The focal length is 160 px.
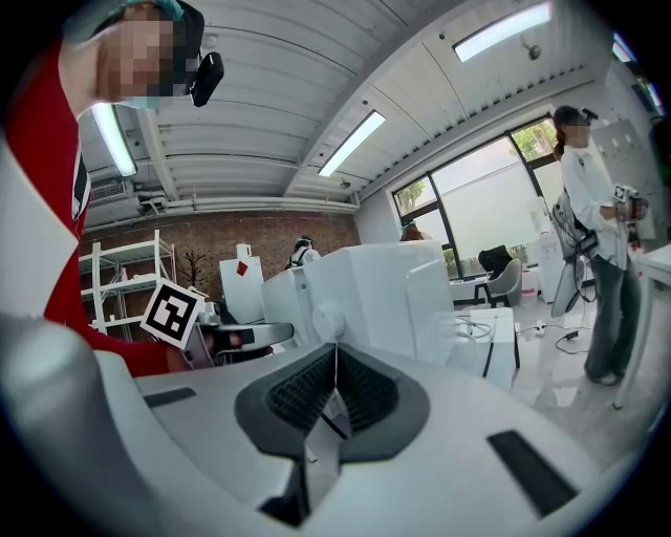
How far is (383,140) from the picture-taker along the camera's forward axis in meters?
2.018

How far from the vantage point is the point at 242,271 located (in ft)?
6.053

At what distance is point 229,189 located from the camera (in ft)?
7.380

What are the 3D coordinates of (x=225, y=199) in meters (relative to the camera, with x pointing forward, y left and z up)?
(1.974, 1.640, 0.989)

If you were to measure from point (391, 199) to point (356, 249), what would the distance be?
3527 millimetres

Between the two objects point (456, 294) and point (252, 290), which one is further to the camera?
point (456, 294)

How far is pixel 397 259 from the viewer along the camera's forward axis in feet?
0.600

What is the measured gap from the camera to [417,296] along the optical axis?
0.199 m

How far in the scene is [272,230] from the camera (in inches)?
107.79

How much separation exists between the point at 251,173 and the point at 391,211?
105.93 inches

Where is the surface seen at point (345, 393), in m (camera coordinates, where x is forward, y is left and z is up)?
(0.089, -0.006, -0.086)

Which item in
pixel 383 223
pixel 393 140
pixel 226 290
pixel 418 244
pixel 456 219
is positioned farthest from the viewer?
pixel 383 223

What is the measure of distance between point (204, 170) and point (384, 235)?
3422mm

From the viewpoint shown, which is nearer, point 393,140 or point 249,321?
point 249,321

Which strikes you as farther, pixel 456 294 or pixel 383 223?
pixel 383 223

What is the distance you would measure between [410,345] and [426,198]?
333.3cm

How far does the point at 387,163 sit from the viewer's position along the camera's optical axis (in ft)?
8.638

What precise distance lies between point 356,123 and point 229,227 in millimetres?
2498

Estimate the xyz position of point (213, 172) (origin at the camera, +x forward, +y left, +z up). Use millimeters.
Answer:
(1768, 1797, 1372)

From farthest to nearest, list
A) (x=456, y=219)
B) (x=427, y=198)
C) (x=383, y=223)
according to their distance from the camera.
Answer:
1. (x=383, y=223)
2. (x=427, y=198)
3. (x=456, y=219)

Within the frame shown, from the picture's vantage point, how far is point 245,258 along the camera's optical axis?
1.897m

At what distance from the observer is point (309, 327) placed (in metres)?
0.197

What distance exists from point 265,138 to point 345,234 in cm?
249.6
